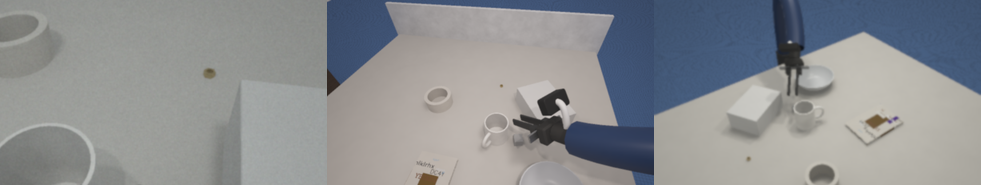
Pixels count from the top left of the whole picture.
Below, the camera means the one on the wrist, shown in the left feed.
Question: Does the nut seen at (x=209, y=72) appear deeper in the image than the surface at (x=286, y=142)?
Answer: Yes

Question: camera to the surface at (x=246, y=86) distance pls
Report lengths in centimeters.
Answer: Roughly 25.6 centimeters from the viewpoint.

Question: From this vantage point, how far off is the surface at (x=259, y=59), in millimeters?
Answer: 421 millimeters, roughly.

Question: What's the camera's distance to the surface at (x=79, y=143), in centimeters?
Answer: Close to 21.0 centimeters.

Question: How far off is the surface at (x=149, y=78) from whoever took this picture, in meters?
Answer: It's about 0.384 meters away.

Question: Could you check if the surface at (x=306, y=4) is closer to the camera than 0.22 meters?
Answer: No

